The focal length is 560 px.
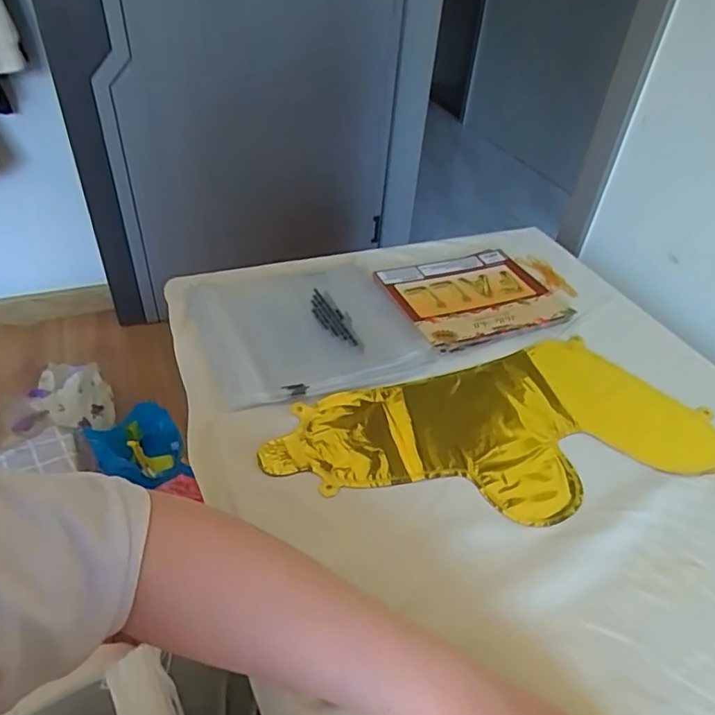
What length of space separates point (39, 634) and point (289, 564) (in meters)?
0.132

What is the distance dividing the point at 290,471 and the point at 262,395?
8.8 centimetres

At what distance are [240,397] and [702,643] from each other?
421 millimetres

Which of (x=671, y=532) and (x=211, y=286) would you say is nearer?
(x=671, y=532)

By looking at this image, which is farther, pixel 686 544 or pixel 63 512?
pixel 686 544

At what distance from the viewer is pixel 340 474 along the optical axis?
47.7 centimetres

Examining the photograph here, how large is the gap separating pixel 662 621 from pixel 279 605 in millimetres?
287

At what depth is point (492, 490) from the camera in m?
0.479

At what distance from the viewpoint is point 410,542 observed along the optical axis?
1.388 ft

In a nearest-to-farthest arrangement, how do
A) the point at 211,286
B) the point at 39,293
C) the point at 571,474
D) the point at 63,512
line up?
the point at 63,512, the point at 571,474, the point at 211,286, the point at 39,293

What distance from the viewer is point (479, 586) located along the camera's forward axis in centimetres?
40.2

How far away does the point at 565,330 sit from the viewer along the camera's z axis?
0.680 meters

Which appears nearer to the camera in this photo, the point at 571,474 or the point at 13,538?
the point at 13,538

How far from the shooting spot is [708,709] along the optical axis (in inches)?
13.80

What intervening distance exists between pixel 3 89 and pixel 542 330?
1.377m

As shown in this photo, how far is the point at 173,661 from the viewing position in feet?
1.795

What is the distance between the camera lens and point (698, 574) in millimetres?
427

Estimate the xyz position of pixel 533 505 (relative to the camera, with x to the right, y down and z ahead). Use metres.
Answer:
(0.151, 0.128, 0.468)

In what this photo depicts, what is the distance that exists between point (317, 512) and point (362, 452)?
3.08 inches

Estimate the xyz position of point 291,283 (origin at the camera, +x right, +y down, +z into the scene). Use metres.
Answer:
(-0.080, -0.089, 0.688)

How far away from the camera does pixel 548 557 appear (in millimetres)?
429

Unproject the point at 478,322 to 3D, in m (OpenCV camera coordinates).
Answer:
(0.144, -0.041, 0.655)

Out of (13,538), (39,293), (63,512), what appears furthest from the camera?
(39,293)
